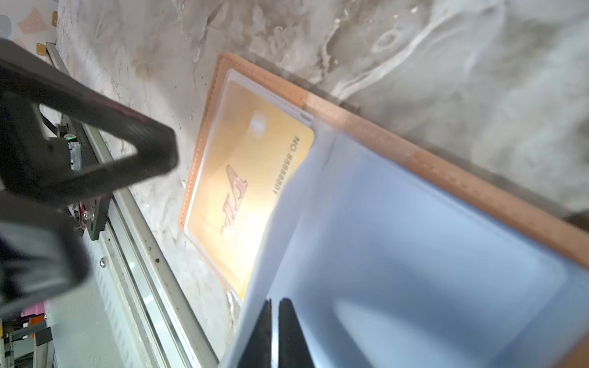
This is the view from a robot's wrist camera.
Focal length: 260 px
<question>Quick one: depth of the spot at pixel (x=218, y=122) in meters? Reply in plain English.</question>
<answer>The spot at pixel (x=218, y=122) is at a depth of 0.131 metres.</answer>
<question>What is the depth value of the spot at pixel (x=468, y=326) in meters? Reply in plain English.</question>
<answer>The camera depth at the spot at pixel (x=468, y=326) is 0.073 metres.</answer>
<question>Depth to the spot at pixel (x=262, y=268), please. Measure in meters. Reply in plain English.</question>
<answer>Looking through the camera, the spot at pixel (x=262, y=268) is about 0.115 metres away.</answer>
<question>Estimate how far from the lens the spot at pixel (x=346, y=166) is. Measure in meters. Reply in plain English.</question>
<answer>Measured from the camera, the spot at pixel (x=346, y=166) is 0.092 metres away.</answer>
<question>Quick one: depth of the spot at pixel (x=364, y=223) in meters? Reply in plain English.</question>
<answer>The distance from the camera to the spot at pixel (x=364, y=223) comes out to 0.088 metres.</answer>
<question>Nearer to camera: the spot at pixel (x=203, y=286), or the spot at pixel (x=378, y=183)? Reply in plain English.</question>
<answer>From the camera's viewpoint, the closer of the spot at pixel (x=203, y=286) and the spot at pixel (x=378, y=183) is the spot at pixel (x=378, y=183).</answer>
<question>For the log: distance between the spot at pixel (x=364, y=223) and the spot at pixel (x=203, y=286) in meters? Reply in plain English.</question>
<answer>The real-world distance between the spot at pixel (x=364, y=223) and the spot at pixel (x=203, y=286) is approximately 0.119 metres.</answer>
